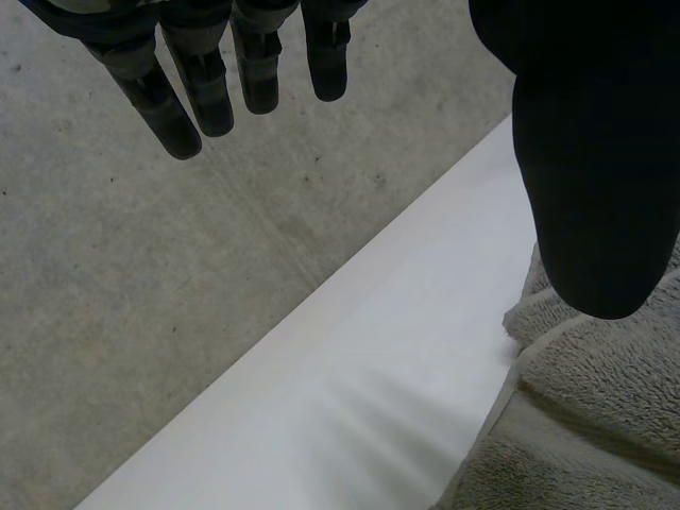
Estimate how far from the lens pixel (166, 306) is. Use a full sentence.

In camera coordinates, pixel (166, 306) has a depth of 0.609 meters.

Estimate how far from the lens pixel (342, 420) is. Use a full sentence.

Pixel (342, 420) appears at a camera distance of 0.352 meters.

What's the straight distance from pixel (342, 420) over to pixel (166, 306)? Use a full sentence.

A straight line from pixel (342, 420) to pixel (166, 306) would be 0.370 meters long.

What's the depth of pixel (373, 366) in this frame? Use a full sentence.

As far as I can tell, pixel (373, 366) is 0.395 meters from the camera.

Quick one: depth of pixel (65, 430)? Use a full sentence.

From the viewpoint of this photo, pixel (65, 430) is 0.567 meters away.

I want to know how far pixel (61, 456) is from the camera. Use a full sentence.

Pixel (61, 456) lies at roughly 0.567 meters from the camera.

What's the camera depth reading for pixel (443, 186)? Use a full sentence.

The camera sees pixel (443, 186) at a depth of 0.732 meters.

